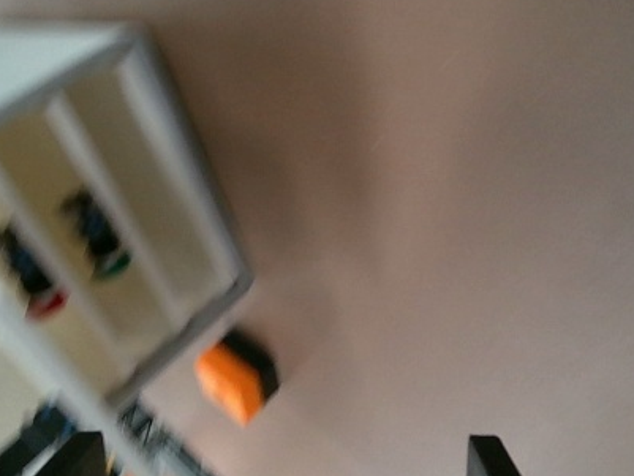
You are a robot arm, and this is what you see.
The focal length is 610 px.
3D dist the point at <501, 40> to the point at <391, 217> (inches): 6.2
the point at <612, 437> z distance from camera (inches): 15.5
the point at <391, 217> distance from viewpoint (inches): 16.3
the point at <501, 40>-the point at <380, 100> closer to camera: point at <501, 40>
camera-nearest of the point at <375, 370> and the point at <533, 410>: point at <533, 410>
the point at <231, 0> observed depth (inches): 15.5
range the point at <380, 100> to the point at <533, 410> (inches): 9.8
